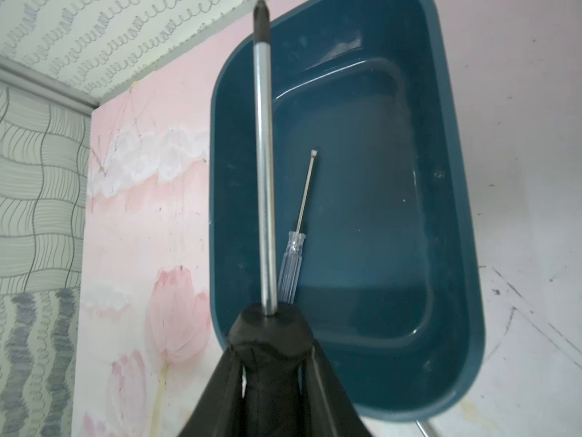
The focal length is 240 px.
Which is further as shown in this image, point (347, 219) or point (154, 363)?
point (154, 363)

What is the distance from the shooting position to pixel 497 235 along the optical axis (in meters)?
0.172

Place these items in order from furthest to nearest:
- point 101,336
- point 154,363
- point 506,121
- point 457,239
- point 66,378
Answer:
1. point 66,378
2. point 101,336
3. point 154,363
4. point 506,121
5. point 457,239

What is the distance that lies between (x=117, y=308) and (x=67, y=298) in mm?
170

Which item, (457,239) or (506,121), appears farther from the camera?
(506,121)

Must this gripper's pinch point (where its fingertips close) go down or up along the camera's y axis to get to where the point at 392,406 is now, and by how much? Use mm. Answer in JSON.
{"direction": "down", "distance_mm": 40}

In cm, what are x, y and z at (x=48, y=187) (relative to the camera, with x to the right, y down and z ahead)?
(-44.0, -5.2, 40.4)

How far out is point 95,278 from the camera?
376 millimetres

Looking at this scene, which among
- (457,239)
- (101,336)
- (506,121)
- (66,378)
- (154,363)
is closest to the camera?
(457,239)

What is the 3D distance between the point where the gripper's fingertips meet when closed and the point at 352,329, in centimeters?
12.1

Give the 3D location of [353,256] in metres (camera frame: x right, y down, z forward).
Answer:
(0.050, 0.029, 0.205)

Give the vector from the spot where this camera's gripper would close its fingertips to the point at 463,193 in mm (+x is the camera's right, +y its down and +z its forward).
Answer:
(90, -60, 29)

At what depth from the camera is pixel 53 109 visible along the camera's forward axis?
421mm

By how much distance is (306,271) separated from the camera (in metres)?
0.220

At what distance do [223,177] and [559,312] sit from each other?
0.234 meters

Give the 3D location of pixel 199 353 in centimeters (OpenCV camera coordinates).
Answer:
(-10.4, 14.0, 27.0)

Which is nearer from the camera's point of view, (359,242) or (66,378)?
(359,242)

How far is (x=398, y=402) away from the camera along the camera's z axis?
0.133 metres

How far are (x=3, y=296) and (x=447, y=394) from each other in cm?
56.3

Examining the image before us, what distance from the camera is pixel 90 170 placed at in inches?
16.34

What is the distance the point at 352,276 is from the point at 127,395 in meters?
0.343

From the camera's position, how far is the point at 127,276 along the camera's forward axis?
33.9 centimetres

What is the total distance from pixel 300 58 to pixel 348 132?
0.073 m

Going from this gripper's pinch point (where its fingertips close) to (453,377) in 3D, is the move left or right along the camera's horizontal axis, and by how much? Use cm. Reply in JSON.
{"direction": "right", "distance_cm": 8.3}

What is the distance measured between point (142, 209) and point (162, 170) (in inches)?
2.47

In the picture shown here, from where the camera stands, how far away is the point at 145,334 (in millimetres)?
312

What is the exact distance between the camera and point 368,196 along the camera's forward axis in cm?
20.5
